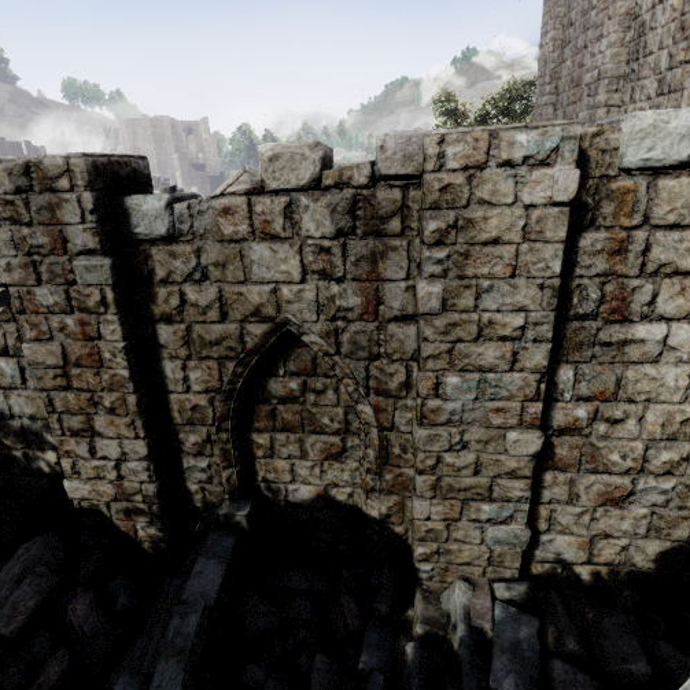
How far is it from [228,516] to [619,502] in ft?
16.0

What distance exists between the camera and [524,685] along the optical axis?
14.8 feet

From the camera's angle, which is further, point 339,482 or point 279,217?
point 339,482

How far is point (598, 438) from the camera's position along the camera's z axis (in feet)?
17.2

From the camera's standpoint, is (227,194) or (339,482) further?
(339,482)

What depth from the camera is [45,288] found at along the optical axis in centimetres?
475

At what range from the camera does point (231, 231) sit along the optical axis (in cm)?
470

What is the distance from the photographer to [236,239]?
4.73 metres

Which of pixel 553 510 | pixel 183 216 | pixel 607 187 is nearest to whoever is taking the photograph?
pixel 607 187

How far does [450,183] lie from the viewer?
13.2 feet

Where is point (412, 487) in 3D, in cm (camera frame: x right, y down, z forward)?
(83, 178, 560)

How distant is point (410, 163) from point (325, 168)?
2.81ft

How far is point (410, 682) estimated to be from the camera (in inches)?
184

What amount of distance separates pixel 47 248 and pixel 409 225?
12.8ft

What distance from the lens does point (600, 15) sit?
11753 mm

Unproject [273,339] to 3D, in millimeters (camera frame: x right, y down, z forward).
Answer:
(-854, -72, 5163)

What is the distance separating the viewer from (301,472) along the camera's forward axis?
615cm

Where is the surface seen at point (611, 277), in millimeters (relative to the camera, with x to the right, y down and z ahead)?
(2676, -687, 4575)

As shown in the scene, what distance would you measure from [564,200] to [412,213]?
1.36 m

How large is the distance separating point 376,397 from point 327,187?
8.07ft

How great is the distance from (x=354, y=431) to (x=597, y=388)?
2.85m

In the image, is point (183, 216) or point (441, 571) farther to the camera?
point (441, 571)

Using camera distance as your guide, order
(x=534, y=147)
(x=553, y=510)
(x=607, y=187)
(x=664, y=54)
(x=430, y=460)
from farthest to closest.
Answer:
(x=664, y=54) → (x=553, y=510) → (x=430, y=460) → (x=607, y=187) → (x=534, y=147)
